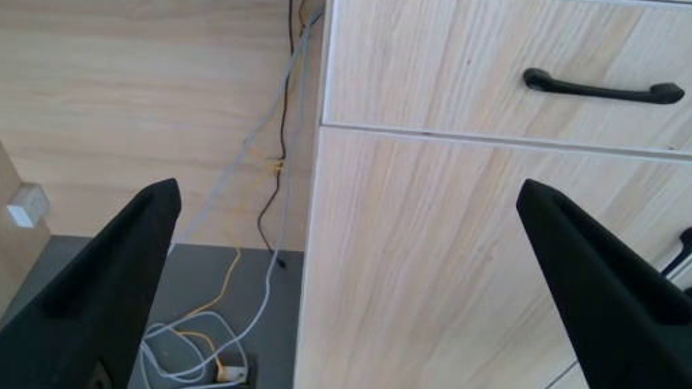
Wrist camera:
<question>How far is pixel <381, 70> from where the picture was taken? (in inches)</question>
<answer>14.0 in from the camera.</answer>
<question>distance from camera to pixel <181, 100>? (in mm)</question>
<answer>Estimated at 941 mm.</answer>
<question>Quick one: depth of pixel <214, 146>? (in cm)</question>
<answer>Pixel <214, 146> sits about 102.1 cm away.</answer>
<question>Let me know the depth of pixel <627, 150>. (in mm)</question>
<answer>Roughly 410 mm.</answer>
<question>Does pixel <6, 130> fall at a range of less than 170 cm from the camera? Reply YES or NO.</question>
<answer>YES</answer>
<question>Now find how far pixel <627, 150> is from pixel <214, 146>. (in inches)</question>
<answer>Roughly 32.1 in.</answer>
